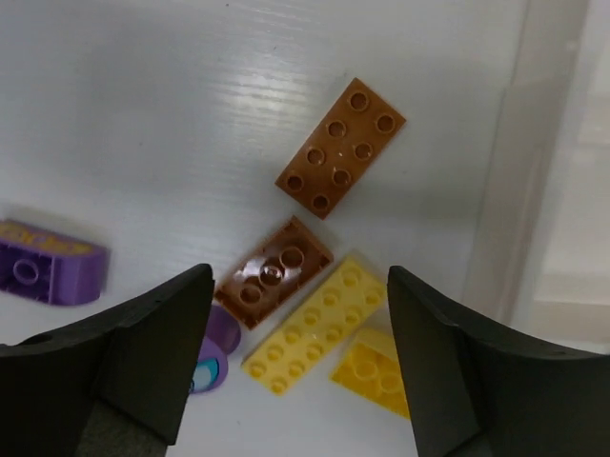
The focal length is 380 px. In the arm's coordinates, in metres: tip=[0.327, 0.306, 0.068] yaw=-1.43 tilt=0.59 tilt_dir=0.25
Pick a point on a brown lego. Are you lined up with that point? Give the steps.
Brown lego: pixel (360, 123)
Going straight down, the gripper lands at: (309, 237)
Error right in the picture ≈ 0.024 m
Error up in the picture ≈ 0.057 m
Picture right, in the arm's axes = (cos(yaw), sin(yaw)) = (cos(-1.43), sin(-1.43)) = (0.140, -0.990)
Picture up, in the arm's axes = (-sin(yaw), cos(yaw)) = (0.990, 0.140)
Move = error right × picture right + error up × picture up = 0.024 × (0.140, -0.990) + 0.057 × (0.990, 0.140) = (0.060, -0.016) m
Goal = tip + move = (0.327, 0.306) + (0.060, -0.016) = (0.387, 0.290) m
Distance to move = √(0.060² + (-0.016)²) = 0.062 m
Lined up (within 0.02 m)? 0.062 ≥ 0.02, so no
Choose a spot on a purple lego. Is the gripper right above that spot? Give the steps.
Purple lego: pixel (48, 267)
Going straight down, the gripper lands at: (309, 237)
Error right in the picture ≈ -0.137 m
Error up in the picture ≈ -0.015 m
Picture right, in the arm's axes = (cos(yaw), sin(yaw)) = (cos(-1.43), sin(-1.43)) = (0.140, -0.990)
Picture up, in the arm's axes = (-sin(yaw), cos(yaw)) = (0.990, 0.140)
Move = error right × picture right + error up × picture up = -0.137 × (0.140, -0.990) + (-0.015) × (0.990, 0.140) = (-0.034, 0.134) m
Goal = tip + move = (0.327, 0.306) + (-0.034, 0.134) = (0.293, 0.440) m
Distance to move = √((-0.034)² + 0.134²) = 0.138 m
Lined up (within 0.02 m)? 0.138 ≥ 0.02, so no
